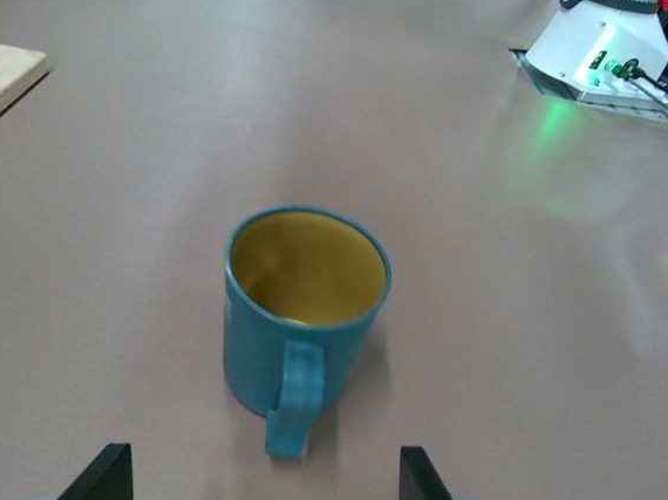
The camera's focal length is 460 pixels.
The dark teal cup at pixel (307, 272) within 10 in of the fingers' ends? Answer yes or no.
Yes
